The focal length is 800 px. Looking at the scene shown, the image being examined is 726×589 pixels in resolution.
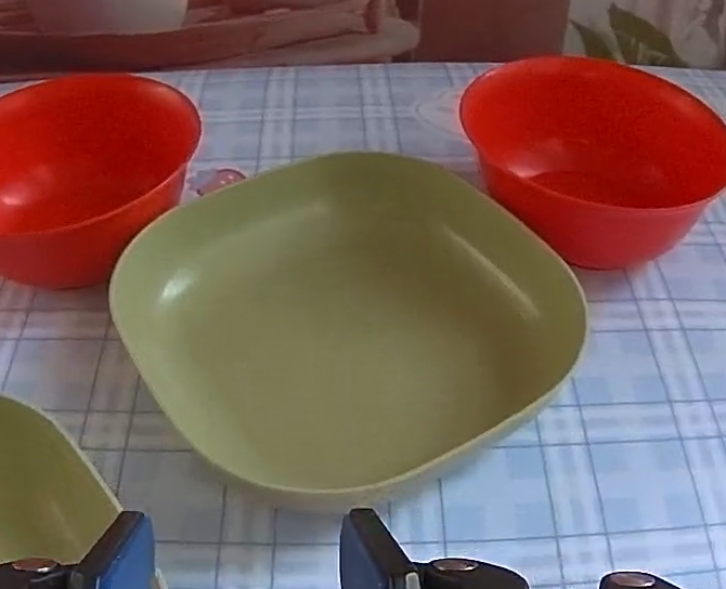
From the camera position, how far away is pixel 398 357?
28.7 centimetres

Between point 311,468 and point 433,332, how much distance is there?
0.071 m

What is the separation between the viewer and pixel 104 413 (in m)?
0.273

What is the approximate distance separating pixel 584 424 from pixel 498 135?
140mm

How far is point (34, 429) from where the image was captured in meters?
0.226

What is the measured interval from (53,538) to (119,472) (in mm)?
37

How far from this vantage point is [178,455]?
0.857ft

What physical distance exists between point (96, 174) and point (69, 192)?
0.016m

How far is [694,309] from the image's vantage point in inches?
12.40

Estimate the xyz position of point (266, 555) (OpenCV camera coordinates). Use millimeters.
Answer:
(-28, 79, 235)

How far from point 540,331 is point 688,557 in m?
0.091

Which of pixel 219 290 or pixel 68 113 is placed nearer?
pixel 219 290

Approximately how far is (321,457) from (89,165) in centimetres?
18.0

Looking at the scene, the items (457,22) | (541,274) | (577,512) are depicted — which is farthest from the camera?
(457,22)

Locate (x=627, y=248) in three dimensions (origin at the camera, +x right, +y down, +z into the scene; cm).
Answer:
(10.2, -1.8, 30.1)

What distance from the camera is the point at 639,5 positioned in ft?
1.869

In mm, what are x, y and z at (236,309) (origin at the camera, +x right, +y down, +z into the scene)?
(-47, 5, 298)

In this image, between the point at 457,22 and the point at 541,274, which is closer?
the point at 541,274

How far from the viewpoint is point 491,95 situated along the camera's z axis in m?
0.346

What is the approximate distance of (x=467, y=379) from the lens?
27.9 cm

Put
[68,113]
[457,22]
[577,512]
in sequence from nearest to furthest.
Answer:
[577,512], [68,113], [457,22]

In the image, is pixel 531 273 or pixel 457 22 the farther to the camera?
pixel 457 22

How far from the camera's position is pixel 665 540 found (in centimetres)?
24.0
